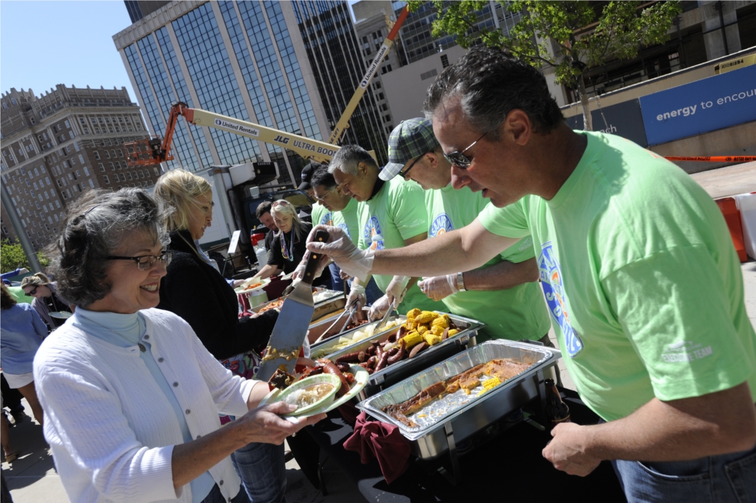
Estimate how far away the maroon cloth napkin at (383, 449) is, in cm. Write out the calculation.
Endpoints: (355, 424), (407, 466)
Physical size ≈ 28.2 cm
Apparent size = √((407 - 355)² + (466 - 424)²) = 67 px
Focal length ≈ 440 px
Distance from the camera = focal length · physical size / apparent size = 440 · 28.2 / 67 = 185.2 cm
